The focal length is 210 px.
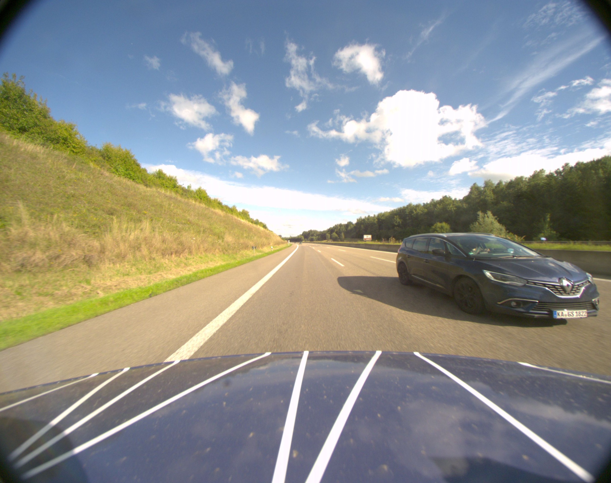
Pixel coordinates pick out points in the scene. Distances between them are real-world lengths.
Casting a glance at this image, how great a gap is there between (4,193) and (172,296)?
10123mm

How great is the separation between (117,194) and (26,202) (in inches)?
347

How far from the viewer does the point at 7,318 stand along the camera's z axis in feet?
17.3

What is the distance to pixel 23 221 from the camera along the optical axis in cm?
756

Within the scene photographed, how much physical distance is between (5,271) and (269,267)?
32.9ft

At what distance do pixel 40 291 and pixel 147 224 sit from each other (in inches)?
320

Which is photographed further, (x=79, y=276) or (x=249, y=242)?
(x=249, y=242)

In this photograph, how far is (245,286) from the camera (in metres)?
8.32

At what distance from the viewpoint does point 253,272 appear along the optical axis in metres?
11.9

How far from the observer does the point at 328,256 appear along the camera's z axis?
2192cm

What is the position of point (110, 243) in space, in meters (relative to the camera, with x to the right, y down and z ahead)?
(-8.98, -0.04, 9.80)

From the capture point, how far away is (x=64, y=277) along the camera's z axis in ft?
24.5

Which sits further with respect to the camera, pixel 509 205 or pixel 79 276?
pixel 509 205

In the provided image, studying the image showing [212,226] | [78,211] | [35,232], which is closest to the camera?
[35,232]

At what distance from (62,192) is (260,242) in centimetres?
3033

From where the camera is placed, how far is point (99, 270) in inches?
348

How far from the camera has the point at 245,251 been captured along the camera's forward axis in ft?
96.2

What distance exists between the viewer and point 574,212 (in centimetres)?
4640

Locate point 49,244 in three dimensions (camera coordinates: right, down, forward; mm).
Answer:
(-9035, 38, 7539)

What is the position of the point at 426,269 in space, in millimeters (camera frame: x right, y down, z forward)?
(3400, 712, 6071)

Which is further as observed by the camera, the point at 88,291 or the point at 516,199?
the point at 516,199

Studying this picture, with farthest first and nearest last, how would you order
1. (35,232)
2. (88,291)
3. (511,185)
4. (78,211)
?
(511,185)
(78,211)
(35,232)
(88,291)

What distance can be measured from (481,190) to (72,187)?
8852 cm
